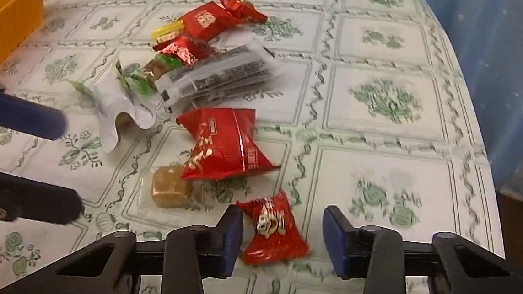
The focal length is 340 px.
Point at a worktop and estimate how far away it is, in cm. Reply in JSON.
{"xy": [398, 108], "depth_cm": 23.0}
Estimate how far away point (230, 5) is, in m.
0.311
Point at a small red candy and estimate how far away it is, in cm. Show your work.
Pixel: (275, 228)
Endpoints: (261, 198), (277, 263)
Size in the image = √((277 - 261)² + (263 - 198)²) = 67 px
True size ≈ 3.2 cm
Depth = focal length · true size / size in the image = 340 · 3.2 / 67 = 16.2 cm
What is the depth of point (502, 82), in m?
0.705
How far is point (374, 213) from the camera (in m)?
0.173
